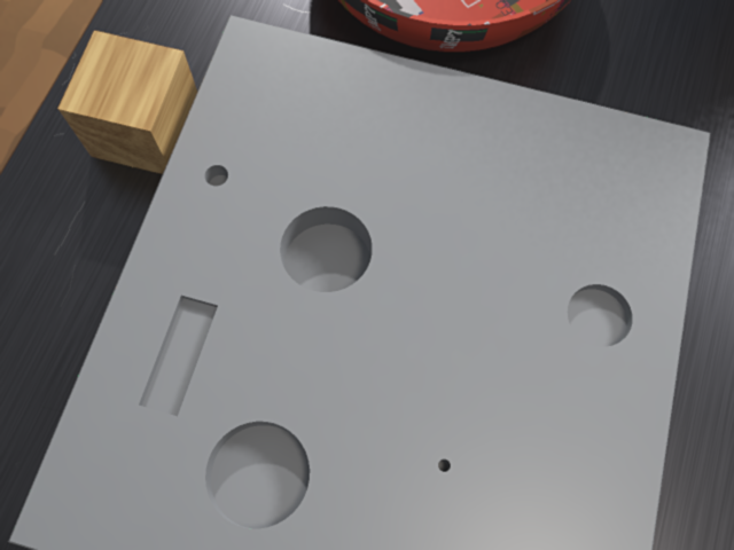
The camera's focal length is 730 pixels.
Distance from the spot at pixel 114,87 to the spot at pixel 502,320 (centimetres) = 17
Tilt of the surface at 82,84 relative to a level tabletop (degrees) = 0
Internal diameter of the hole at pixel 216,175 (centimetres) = 1
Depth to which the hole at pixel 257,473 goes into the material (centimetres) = 1
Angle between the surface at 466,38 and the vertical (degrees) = 9
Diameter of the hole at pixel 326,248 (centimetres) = 3
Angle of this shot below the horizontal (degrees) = 70
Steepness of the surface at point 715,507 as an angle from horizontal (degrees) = 0
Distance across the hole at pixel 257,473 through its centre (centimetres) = 3
